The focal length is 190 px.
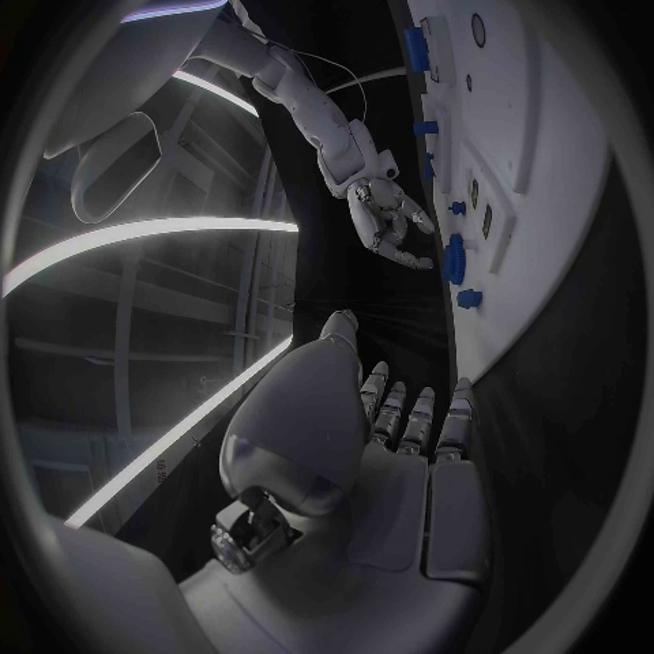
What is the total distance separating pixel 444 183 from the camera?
0.596 feet

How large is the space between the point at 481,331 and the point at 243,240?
2812 millimetres

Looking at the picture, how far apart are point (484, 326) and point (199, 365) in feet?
7.827

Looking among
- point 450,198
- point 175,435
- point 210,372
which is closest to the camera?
point 450,198

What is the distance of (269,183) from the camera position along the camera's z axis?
265.4 cm

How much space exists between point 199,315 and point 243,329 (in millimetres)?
549

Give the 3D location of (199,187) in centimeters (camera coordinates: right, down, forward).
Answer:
(-158.5, -136.6, 169.4)

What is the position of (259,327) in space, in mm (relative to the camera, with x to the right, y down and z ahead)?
(-962, -4, 2442)

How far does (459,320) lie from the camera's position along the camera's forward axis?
19.7 cm

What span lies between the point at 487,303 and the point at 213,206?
107.18 inches

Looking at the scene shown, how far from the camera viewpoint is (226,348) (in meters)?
2.159

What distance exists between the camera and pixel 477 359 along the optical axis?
137mm

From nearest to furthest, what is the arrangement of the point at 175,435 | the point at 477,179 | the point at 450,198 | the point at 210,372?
the point at 477,179, the point at 450,198, the point at 175,435, the point at 210,372

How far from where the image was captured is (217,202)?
1.968 m

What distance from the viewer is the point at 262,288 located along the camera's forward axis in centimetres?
248.8

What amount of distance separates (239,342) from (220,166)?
1.903 metres

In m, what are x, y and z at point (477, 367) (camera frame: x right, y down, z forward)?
(0.132, 0.028, 0.137)

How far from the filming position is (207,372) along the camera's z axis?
192.4 centimetres

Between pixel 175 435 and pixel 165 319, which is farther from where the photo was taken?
pixel 165 319

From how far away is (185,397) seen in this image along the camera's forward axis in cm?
167.8

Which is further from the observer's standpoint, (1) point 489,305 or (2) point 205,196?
(2) point 205,196

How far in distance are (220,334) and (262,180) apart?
2.009m

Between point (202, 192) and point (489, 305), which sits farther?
point (202, 192)
